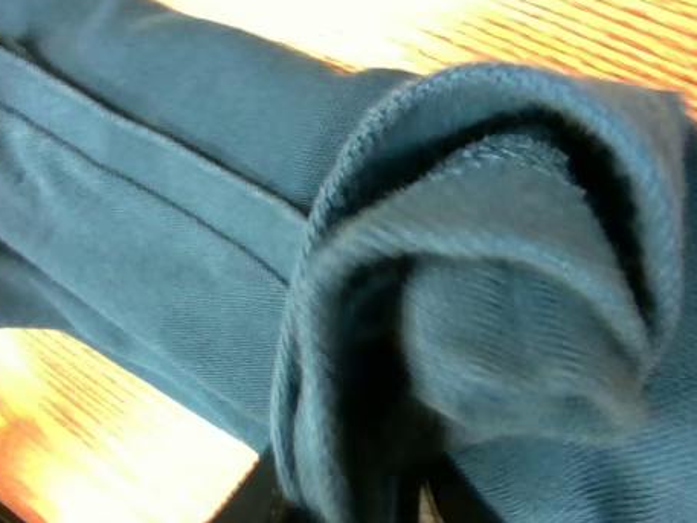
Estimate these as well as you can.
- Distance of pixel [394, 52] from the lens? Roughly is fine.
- about 6 inches
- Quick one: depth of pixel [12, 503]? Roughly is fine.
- about 13 inches
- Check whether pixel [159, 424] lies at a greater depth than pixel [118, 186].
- yes
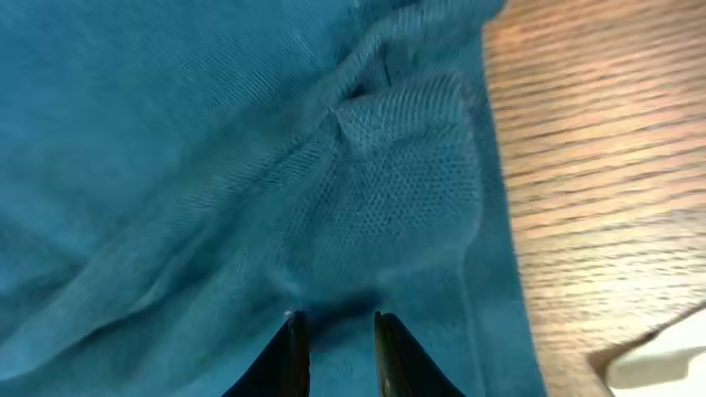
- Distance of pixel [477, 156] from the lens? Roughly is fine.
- about 4 inches
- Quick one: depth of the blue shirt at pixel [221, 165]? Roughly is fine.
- about 4 inches
